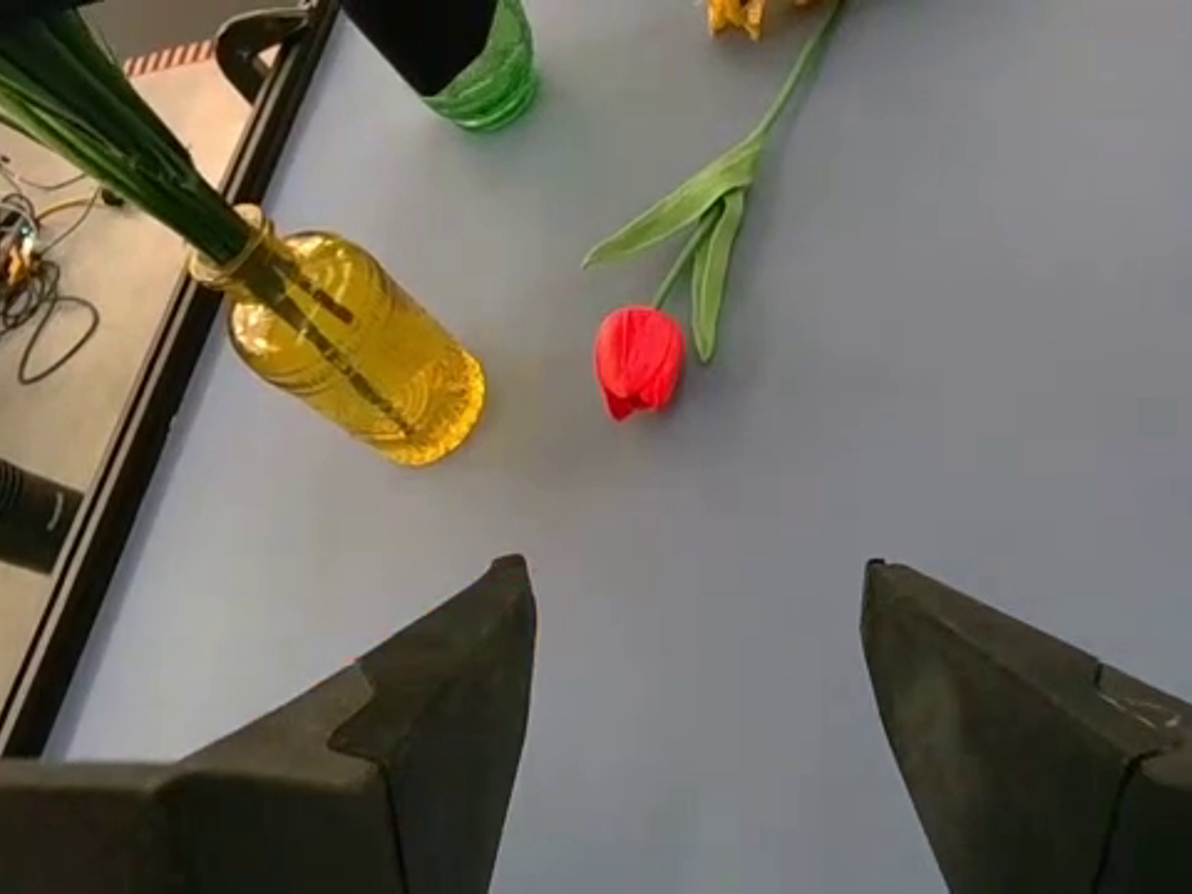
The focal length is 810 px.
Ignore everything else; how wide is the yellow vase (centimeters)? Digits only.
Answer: 5.8
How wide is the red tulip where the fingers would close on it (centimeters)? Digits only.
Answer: 3.3
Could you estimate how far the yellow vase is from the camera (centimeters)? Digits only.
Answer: 30.1
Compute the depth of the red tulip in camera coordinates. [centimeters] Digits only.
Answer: 31.3
